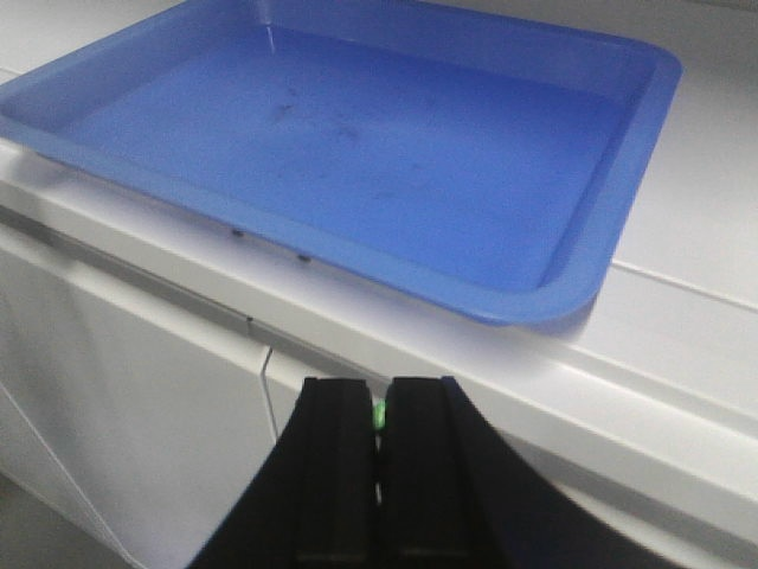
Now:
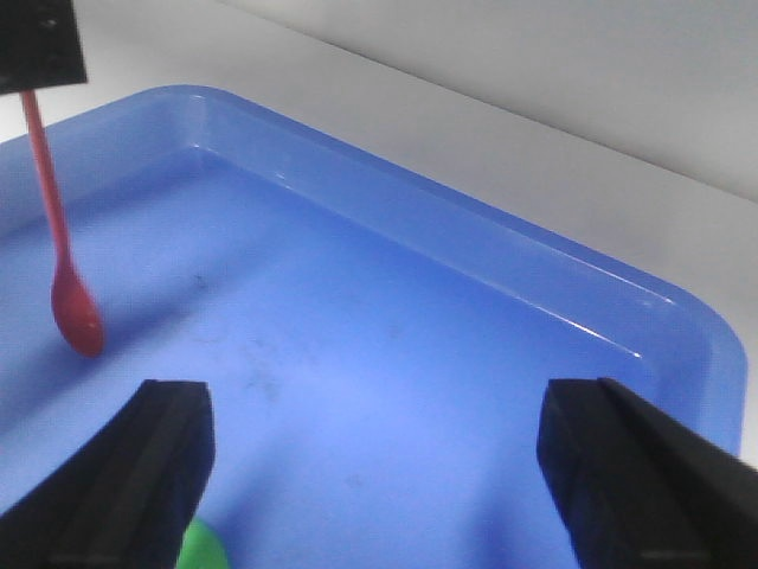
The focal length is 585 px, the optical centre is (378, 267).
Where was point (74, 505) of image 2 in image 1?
on the gripper
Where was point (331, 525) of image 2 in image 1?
[404, 185]
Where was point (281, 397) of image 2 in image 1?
[361, 138]
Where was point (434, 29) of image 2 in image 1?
out of view
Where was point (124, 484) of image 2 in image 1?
on the gripper
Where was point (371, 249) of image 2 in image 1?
[408, 63]
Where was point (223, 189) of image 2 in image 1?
[293, 43]
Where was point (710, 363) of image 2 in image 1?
[654, 74]
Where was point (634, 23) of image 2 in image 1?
out of view
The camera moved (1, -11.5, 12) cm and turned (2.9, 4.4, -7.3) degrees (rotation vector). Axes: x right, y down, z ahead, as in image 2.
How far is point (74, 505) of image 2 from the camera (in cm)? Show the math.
Match in image 1: it moves with the camera, so can't triangulate
Estimated depth ≈ 7.3 cm
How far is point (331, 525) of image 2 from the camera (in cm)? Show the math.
Match in image 1: (404, 185)
Lens distortion: small
With the camera's turn undone = (404, 185) rotated by (-2.9, -4.4, 7.3) degrees = (367, 216)
Disparity in y = 216 - 525 = -309 px
Pixels from centre = 216 - 267 = -51 px
Depth = (focal length × move down - pixels from centre × move ahead) / disparity = (585 × (-11.5) - (-51) × 12) / (-309) = (-6727.5 - (-612)) / (-309) = -6115.5 / (-309) = 19.8 cm
